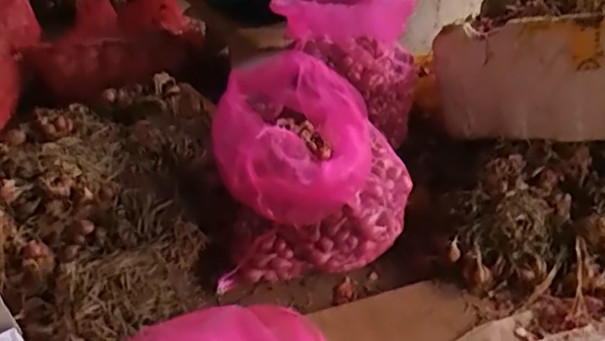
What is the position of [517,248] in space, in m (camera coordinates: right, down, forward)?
(0.401, 0.146, 1.121)

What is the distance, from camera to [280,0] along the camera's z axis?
1327 mm

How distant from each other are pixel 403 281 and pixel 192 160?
50.8 centimetres

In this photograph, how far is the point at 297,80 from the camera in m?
1.15

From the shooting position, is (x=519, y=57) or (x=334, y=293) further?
(x=519, y=57)

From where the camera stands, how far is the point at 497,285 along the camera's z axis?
1.12 m

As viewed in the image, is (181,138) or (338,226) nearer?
(338,226)

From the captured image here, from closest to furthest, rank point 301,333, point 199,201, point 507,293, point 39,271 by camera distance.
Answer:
point 301,333 → point 39,271 → point 507,293 → point 199,201

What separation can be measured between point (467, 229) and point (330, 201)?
0.29 meters

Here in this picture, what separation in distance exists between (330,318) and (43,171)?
57.9 centimetres

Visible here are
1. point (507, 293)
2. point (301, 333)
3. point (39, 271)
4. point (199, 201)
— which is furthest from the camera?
point (199, 201)

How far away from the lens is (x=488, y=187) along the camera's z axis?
4.092ft

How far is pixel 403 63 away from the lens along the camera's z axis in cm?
139.3

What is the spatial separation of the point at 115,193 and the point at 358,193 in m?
0.45

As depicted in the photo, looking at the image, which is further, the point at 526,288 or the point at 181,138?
the point at 181,138

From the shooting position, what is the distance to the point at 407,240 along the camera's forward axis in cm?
120.0

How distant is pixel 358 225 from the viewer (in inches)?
42.63

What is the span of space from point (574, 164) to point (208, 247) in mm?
826

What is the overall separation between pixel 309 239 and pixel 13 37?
1.04m

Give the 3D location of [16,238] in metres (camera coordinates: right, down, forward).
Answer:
(-0.491, 0.117, 1.030)

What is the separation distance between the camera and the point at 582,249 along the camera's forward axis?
112.7 cm

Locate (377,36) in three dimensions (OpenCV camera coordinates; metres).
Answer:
(0.176, -0.315, 1.410)

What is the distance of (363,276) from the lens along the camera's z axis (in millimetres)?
1171
